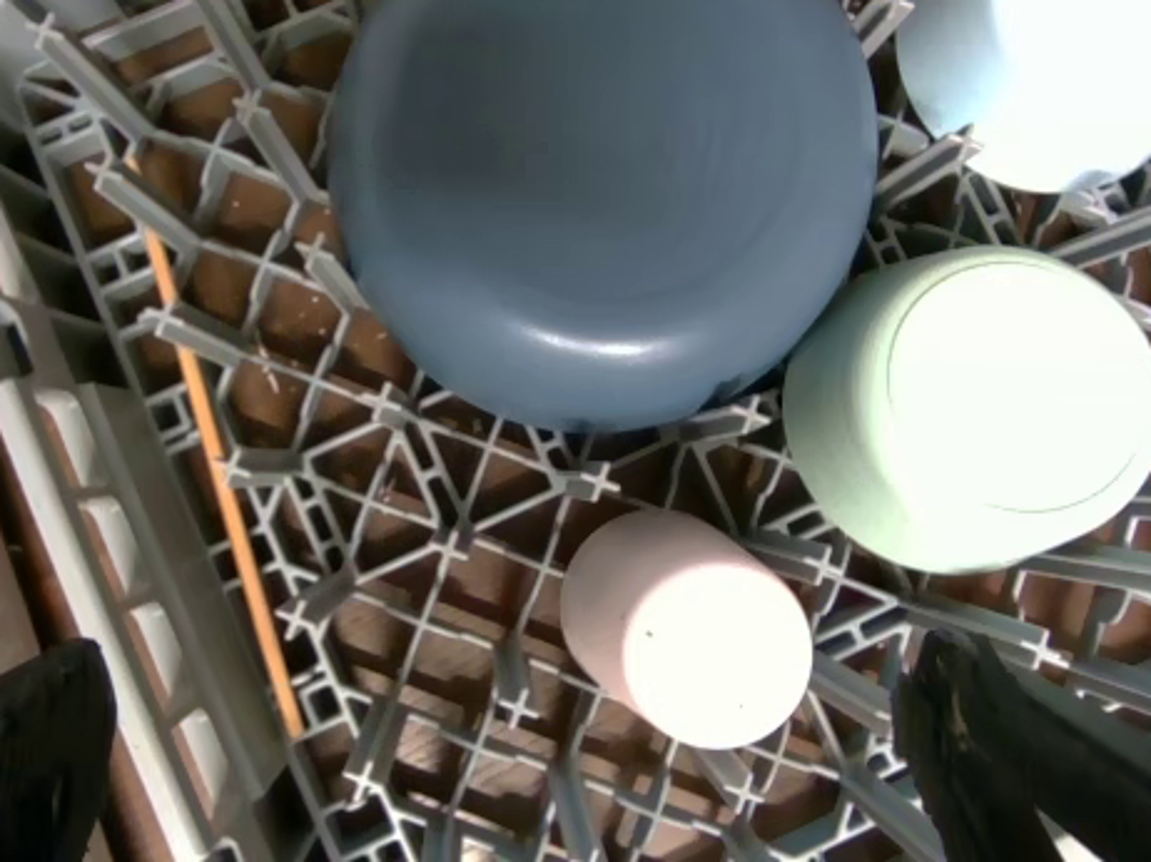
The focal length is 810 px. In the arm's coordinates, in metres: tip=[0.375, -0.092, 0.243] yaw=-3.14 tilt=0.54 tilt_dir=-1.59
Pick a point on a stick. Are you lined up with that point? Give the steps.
Stick: pixel (198, 392)
Spot straight below the gripper: (489, 561)
Offset right in the picture ≈ -0.116 m
Offset up in the picture ≈ 0.067 m
Picture right, in the arm's axes = (cos(yaw), sin(yaw)) = (cos(-3.14), sin(-3.14)) = (-1.000, -0.002)
Picture up, in the arm's axes = (-sin(yaw), cos(yaw)) = (0.002, -1.000)
Move = offset right × picture right + offset up × picture up = -0.116 × (-1.000, -0.002) + 0.067 × (0.002, -1.000) = (0.116, -0.067) m
New position = tip + move = (0.375, -0.092) + (0.116, -0.067) = (0.491, -0.159) m
Distance to move = √(0.116² + (-0.067)²) = 0.134 m
Lined up (within 0.02 m)? 0.134 ≥ 0.02, so no
